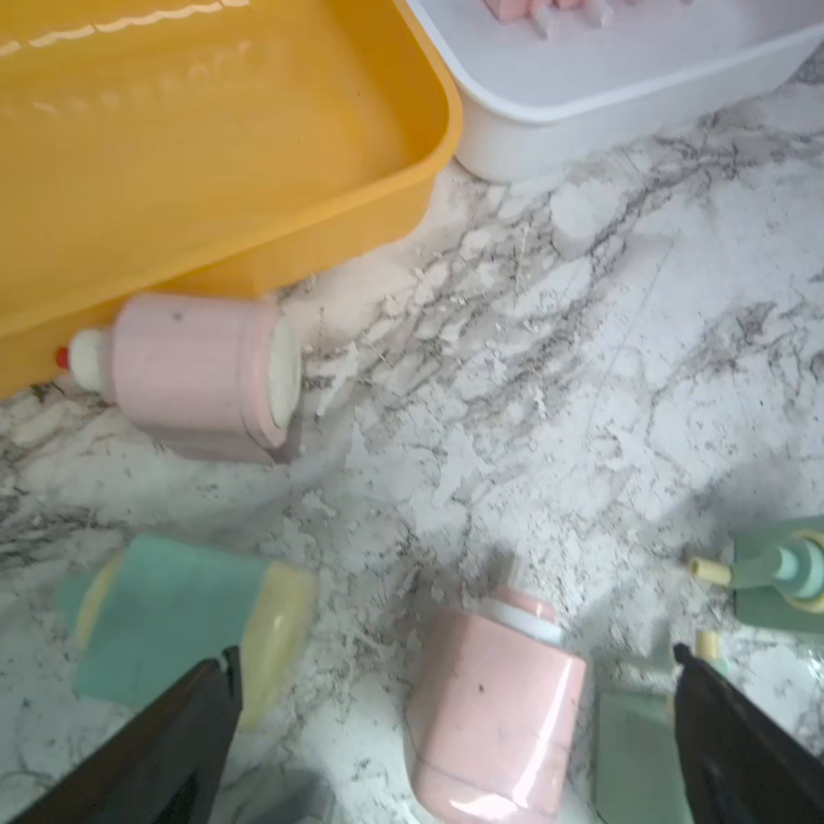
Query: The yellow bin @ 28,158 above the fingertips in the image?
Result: Yes.
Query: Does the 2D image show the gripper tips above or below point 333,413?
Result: Below.
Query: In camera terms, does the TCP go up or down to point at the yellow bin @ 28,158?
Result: up
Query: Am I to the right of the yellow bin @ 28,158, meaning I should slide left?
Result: Yes.
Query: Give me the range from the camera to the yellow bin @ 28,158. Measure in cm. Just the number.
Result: 27
